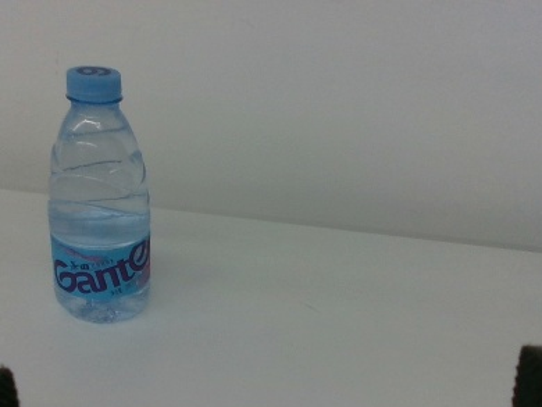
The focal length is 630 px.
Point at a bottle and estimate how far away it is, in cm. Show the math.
Pixel: (97, 167)
Endpoints: (50, 194), (148, 194)
Span in pixels = 148 - 50 = 98 px
Actual span: about 6.0 cm
Depth = focal length * actual span / span in pixels = 630 * 6.0 / 98 = 38.6 cm
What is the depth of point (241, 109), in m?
0.606
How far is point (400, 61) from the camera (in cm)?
57.0
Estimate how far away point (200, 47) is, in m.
0.582
